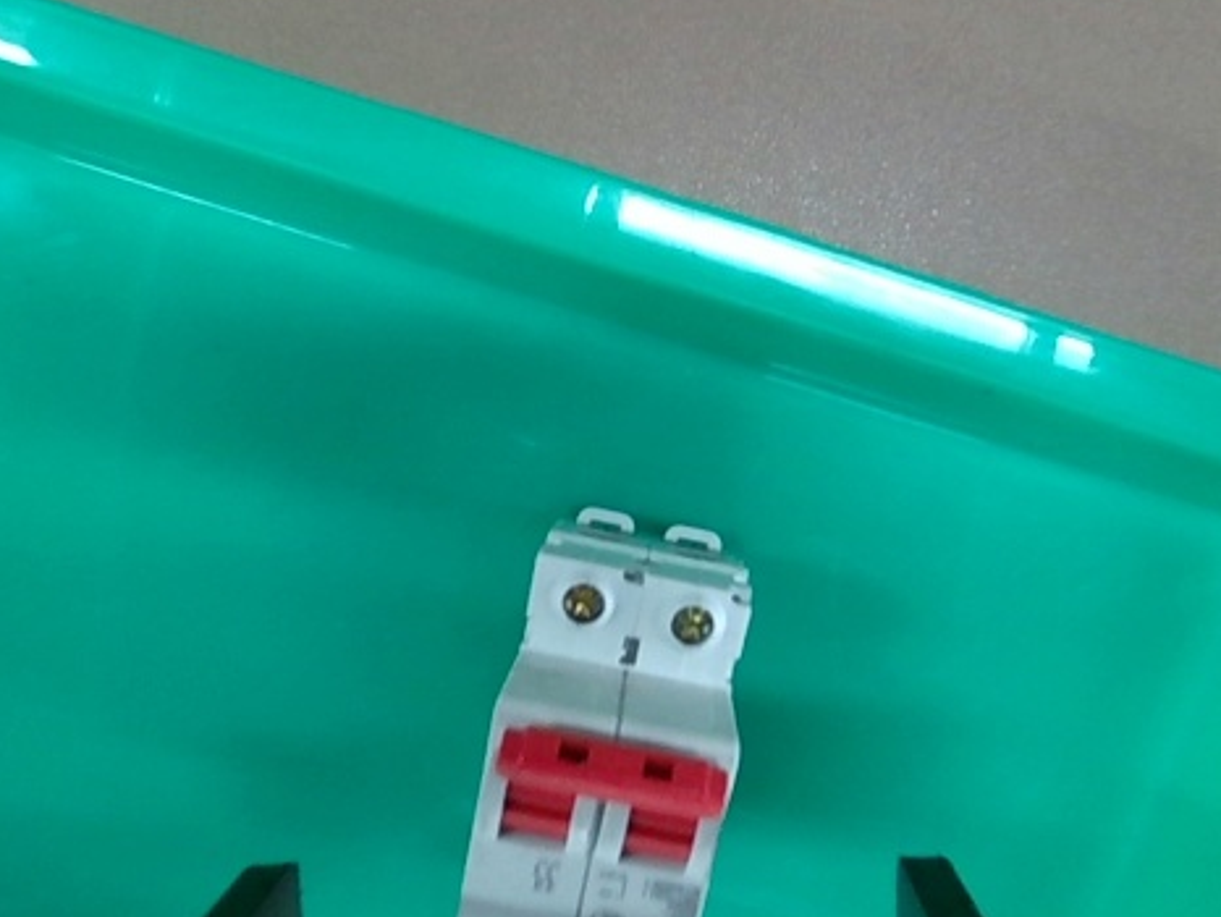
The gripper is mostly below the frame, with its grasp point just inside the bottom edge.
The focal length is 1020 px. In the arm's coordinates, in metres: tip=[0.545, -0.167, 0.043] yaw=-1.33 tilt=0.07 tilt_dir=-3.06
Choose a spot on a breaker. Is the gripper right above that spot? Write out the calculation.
Breaker: at (611, 755)
Spot straight below the gripper: (599, 878)
Gap right in the picture ≈ 0.004 m
Gap up in the picture ≈ 0.027 m
Picture right, in the arm's axes = (cos(yaw), sin(yaw)) = (cos(-1.33), sin(-1.33)) = (0.238, -0.971)
Picture up, in the arm's axes = (-sin(yaw), cos(yaw)) = (0.971, 0.238)
Move = gap right * picture right + gap up * picture up = 0.004 * (0.238, -0.971) + 0.027 * (0.971, 0.238) = (0.027, 0.003) m
Target = tip + move = (0.545, -0.167) + (0.027, 0.003) = (0.572, -0.164) m
Distance to move = sqrt(0.027^2 + 0.003^2) = 0.027 m
Lined up (within 0.02 m)? 0.027 >= 0.02, so no
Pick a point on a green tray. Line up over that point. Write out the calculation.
Green tray: at (231, 368)
Spot straight below the gripper: (599, 878)
Gap right in the picture ≈ -0.072 m
Gap up in the picture ≈ 0.081 m
Picture right, in the arm's axes = (cos(yaw), sin(yaw)) = (cos(-1.33), sin(-1.33)) = (0.238, -0.971)
Picture up, in the arm's axes = (-sin(yaw), cos(yaw)) = (0.971, 0.238)
Move = gap right * picture right + gap up * picture up = -0.072 * (0.238, -0.971) + 0.081 * (0.971, 0.238) = (0.062, 0.089) m
Target = tip + move = (0.545, -0.167) + (0.062, 0.089) = (0.607, -0.078) m
Distance to move = sqrt(0.062^2 + 0.089^2) = 0.108 m
Lined up to begin with (within 0.02 m)? 0.108 >= 0.02, so no
